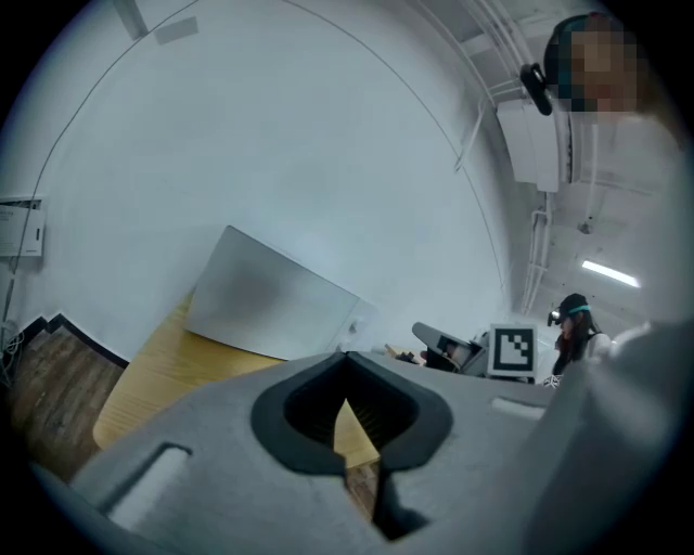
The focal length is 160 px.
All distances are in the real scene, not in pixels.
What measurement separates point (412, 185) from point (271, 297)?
3.019 ft

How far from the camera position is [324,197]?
64.0 centimetres

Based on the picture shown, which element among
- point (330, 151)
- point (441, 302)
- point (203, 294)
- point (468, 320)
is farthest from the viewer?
point (468, 320)

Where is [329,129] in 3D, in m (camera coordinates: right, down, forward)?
(-0.106, -0.633, 0.563)

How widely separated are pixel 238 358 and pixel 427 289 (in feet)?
3.764

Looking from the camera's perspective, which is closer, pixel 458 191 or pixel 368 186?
pixel 368 186

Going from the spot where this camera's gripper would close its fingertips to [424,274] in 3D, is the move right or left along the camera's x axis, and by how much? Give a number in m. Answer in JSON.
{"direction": "right", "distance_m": 0.474}

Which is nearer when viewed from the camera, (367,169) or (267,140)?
(267,140)

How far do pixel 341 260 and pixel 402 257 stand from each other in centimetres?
39.0

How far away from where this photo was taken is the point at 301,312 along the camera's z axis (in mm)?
364

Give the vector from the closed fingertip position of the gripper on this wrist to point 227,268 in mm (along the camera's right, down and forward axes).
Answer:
(-245, -68, 152)

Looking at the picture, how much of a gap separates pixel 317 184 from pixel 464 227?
4.041 feet

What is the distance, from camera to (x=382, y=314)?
959 millimetres

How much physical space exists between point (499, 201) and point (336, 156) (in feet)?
6.923

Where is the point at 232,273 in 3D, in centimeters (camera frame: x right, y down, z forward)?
(-22.9, -0.4, 26.9)

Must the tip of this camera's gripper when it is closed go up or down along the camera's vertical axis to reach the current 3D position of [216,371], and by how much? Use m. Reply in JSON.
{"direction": "down", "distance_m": 0.131}

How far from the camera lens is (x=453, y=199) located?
1055mm

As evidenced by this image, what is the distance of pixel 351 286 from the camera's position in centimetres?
81.0

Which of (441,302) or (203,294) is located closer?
(203,294)

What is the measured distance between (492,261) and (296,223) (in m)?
2.248

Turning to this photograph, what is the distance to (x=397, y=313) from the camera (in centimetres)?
102.5

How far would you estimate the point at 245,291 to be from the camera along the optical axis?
28.9cm

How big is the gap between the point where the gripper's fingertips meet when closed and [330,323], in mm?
323

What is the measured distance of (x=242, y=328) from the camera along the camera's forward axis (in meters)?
0.303

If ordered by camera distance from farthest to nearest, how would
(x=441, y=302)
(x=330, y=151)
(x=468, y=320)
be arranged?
1. (x=468, y=320)
2. (x=441, y=302)
3. (x=330, y=151)

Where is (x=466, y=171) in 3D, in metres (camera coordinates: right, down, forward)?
(0.946, -0.875, 1.074)

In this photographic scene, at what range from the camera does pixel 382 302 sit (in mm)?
935
